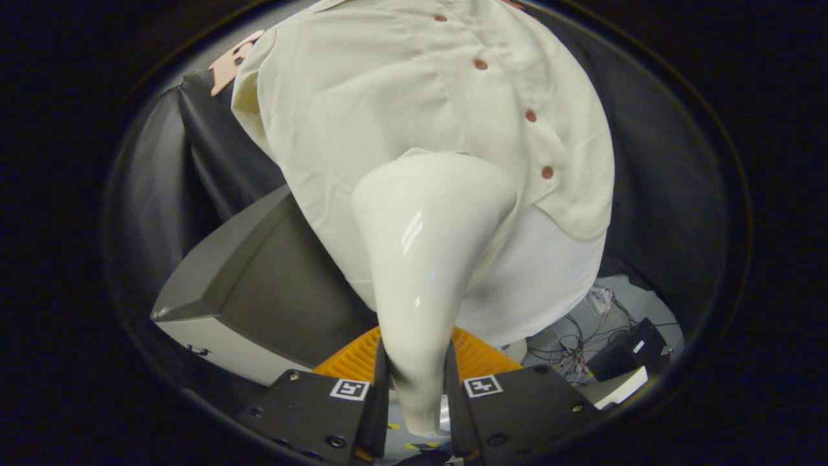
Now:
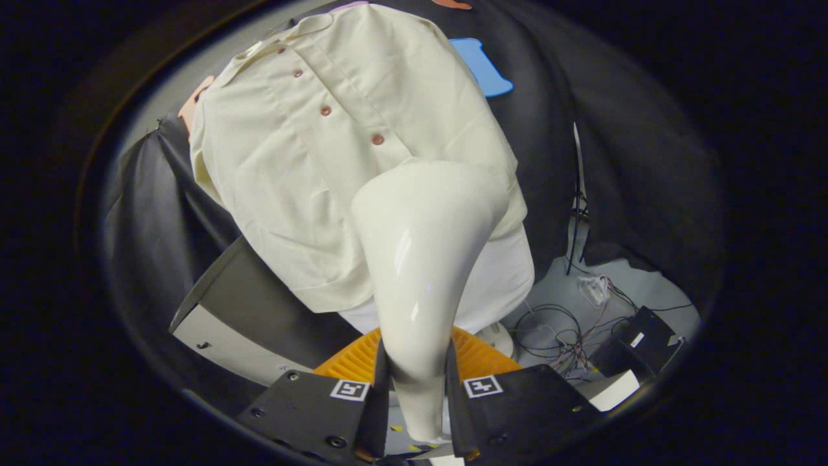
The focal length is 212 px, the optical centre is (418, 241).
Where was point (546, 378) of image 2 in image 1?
on the gripper
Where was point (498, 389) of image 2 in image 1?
on the gripper
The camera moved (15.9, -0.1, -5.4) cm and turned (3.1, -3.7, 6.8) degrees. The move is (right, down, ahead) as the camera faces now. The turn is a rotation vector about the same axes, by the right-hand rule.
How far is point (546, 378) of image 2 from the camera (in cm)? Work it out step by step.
Match in image 1: it moves with the camera, so can't triangulate
Depth by eye ~ 5.5 cm
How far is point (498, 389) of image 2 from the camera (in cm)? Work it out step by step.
Match in image 1: it moves with the camera, so can't triangulate
Depth by eye ~ 5.6 cm
